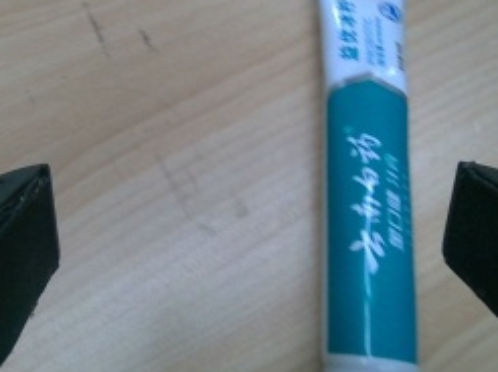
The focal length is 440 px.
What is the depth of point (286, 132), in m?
0.196
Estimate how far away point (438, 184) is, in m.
0.182
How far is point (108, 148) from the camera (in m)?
0.197
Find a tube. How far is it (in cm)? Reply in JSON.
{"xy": [369, 292], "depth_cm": 14.2}
